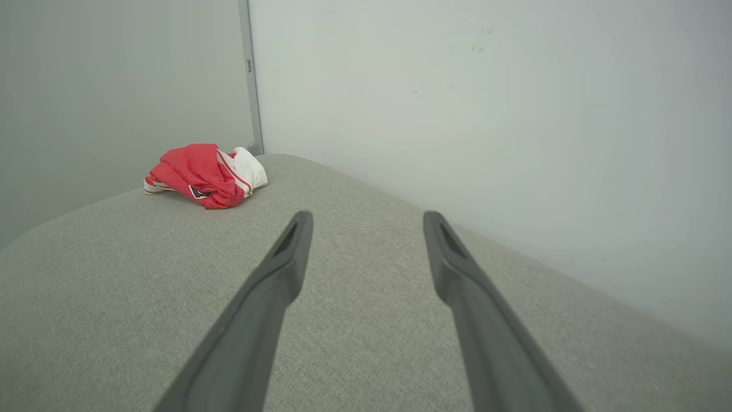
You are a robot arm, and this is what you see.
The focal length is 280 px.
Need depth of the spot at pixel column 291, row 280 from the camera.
about 8.3 cm
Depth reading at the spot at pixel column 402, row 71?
about 57.9 cm
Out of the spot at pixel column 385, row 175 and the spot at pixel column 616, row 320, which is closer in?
the spot at pixel column 616, row 320
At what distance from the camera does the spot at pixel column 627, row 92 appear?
about 37.3 cm
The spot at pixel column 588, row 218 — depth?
about 45.1 cm
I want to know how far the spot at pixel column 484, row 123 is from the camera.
about 51.0 cm
